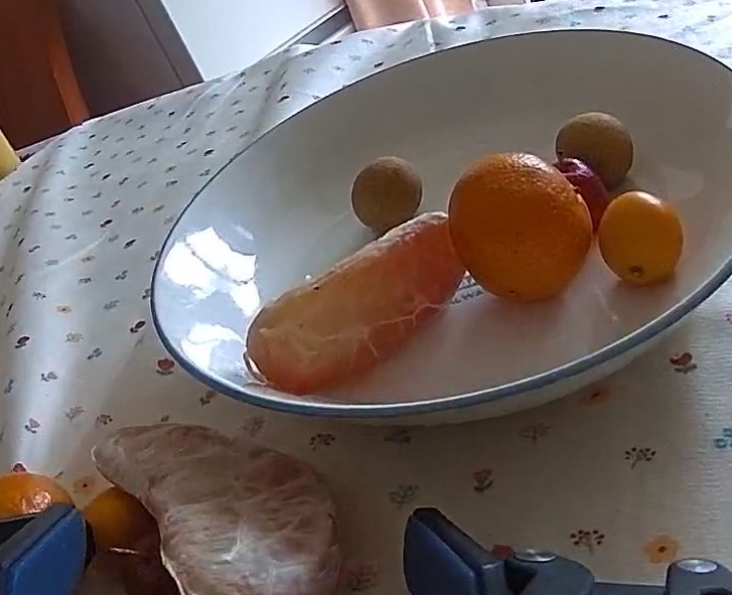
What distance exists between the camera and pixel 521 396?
0.504 feet

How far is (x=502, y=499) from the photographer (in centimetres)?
17.6

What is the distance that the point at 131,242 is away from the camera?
370 millimetres

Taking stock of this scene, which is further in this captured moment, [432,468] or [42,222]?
[42,222]

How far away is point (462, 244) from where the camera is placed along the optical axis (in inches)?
8.28

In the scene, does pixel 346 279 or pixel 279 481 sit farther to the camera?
pixel 346 279

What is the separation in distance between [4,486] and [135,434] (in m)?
0.042

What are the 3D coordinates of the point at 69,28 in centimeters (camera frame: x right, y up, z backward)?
(-47.4, 45.4, -112.0)

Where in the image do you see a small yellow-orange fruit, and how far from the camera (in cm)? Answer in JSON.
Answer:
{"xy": [639, 238], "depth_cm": 19.8}

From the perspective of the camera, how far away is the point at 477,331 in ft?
0.717

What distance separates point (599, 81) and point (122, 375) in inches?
8.41

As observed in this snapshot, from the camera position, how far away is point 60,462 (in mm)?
245

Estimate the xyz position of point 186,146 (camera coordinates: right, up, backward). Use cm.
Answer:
(-11.1, 9.6, -45.7)

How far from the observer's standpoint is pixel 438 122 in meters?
0.303

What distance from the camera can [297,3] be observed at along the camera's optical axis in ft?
3.755

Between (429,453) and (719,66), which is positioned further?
(719,66)

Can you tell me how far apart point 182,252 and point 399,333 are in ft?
0.302
